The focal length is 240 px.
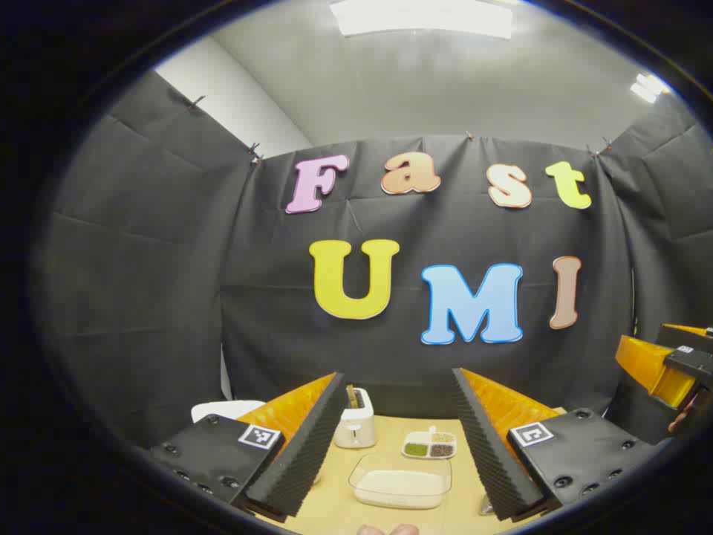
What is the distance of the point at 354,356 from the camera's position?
0.85 meters

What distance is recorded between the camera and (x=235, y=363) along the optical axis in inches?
38.41

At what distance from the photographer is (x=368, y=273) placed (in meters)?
0.91

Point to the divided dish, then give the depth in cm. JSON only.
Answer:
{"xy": [429, 444], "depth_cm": 55.0}

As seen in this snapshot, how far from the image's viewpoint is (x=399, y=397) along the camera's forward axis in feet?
2.58

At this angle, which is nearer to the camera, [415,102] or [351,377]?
[351,377]

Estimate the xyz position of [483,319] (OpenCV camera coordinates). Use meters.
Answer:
(0.452, 0.216, 0.744)

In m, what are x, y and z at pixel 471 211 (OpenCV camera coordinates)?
(0.441, -0.254, 0.821)

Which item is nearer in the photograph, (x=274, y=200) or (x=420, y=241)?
(x=420, y=241)

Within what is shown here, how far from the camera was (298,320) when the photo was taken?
3.033ft

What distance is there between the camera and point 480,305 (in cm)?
74.7

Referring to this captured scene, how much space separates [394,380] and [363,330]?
252mm

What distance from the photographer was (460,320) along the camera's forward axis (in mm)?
764

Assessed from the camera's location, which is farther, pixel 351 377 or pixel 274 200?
pixel 274 200

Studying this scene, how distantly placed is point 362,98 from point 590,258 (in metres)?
2.38

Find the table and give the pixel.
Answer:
(339, 513)

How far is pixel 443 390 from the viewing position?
2.452 feet

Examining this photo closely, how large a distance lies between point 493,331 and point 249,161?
1.58 meters

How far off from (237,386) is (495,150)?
5.953 feet
